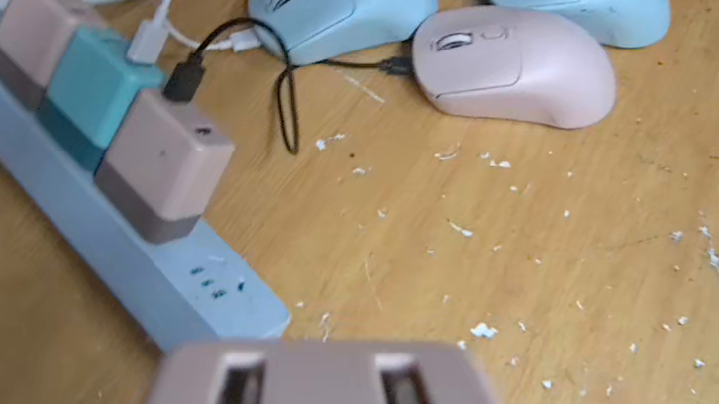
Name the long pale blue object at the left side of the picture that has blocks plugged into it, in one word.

Powerstrip

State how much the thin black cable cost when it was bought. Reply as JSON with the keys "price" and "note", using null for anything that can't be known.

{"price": null, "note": "The cable's price can't be told from the photo."}

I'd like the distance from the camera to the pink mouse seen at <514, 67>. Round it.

Around 0.33 meters.

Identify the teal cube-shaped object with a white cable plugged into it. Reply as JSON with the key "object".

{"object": "charger"}

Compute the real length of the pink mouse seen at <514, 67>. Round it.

0.10 meters.

